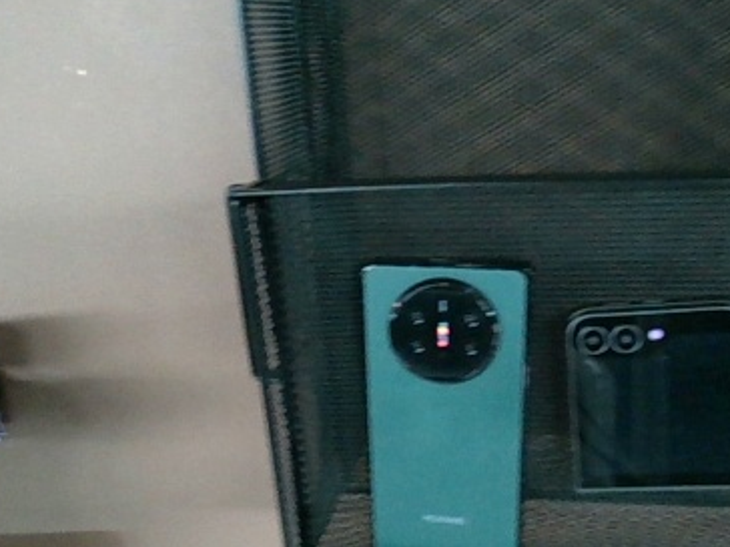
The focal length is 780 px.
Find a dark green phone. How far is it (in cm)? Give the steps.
Pixel: (448, 421)
Edges: (368, 421), (522, 425)
Apparent size = √((522 − 368)² + (425 − 421)²) = 154 px
Real size ≈ 6.9 cm
Distance = focal length × real size ÷ apparent size = 780 × 6.9 ÷ 154 = 34.9 cm
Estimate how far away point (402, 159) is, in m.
0.44
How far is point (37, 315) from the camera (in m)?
0.51
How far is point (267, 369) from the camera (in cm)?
35.2
